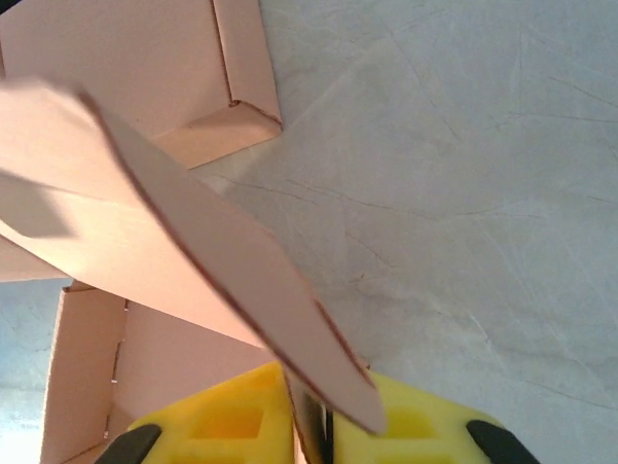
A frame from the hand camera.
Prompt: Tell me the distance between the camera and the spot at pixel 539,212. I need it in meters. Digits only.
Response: 0.159

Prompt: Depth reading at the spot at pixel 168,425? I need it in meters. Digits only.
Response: 0.063

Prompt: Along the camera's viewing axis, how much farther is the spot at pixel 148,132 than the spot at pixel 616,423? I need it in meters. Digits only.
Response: 0.034

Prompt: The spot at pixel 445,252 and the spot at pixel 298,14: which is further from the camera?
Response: spot at pixel 298,14

